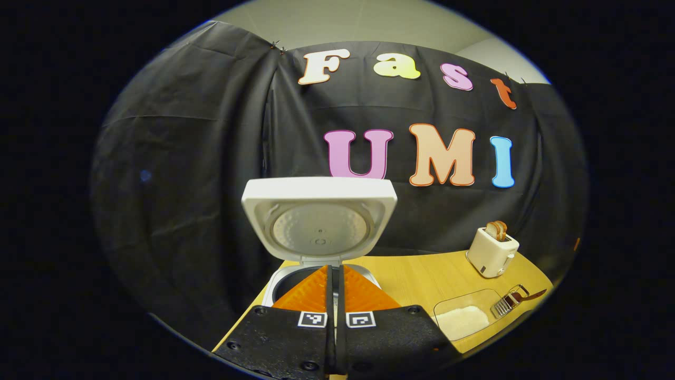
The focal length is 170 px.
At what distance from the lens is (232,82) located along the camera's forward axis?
44.0 cm

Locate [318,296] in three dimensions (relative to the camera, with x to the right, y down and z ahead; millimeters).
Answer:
(-11, 76, 90)

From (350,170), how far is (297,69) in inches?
28.72

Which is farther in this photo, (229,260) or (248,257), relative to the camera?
(248,257)

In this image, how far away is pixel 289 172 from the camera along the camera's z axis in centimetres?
72.5

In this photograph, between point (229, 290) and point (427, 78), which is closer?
point (229, 290)

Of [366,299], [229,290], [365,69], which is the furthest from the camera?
[365,69]

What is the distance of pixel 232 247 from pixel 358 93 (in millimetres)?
906

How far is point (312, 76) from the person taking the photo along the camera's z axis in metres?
0.666

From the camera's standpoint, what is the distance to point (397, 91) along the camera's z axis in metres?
0.571

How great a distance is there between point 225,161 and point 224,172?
0.047 meters

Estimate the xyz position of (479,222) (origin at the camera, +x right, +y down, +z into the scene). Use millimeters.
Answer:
(681, 160, 574)

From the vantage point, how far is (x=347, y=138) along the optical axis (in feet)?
2.229

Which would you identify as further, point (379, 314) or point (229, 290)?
point (229, 290)

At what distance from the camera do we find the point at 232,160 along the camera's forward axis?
21.70 inches

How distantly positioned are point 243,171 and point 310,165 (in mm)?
294

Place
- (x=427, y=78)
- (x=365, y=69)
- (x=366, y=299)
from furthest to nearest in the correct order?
(x=365, y=69)
(x=427, y=78)
(x=366, y=299)

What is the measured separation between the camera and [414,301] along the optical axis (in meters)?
0.344

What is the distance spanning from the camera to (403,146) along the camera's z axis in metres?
0.615

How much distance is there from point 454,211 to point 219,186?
3.138 feet

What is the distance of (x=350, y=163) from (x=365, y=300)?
25.81 inches

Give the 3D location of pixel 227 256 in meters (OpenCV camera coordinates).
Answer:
(-0.410, 0.271, 0.497)

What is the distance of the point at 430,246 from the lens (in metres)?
0.682
